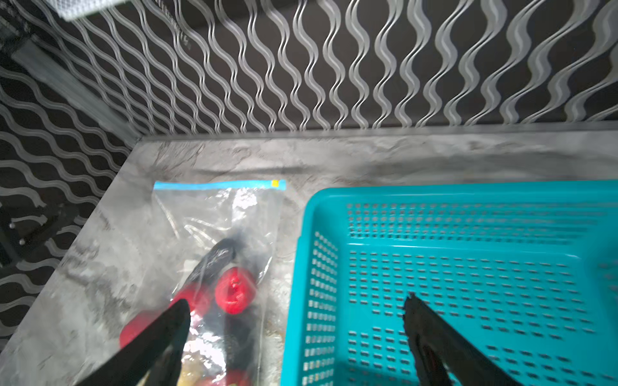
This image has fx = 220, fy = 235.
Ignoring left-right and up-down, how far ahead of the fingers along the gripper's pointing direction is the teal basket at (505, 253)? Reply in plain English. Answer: 14.8cm in the pointing direction.
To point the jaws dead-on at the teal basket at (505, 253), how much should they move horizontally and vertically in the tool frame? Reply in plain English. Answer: The gripper should go 27.1cm to the right and 11.0cm down.
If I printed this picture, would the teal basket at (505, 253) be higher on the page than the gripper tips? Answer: Yes.
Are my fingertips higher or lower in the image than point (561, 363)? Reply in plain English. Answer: The fingertips are higher in the image.
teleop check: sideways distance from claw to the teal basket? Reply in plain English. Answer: Maybe 27.1cm to the right.
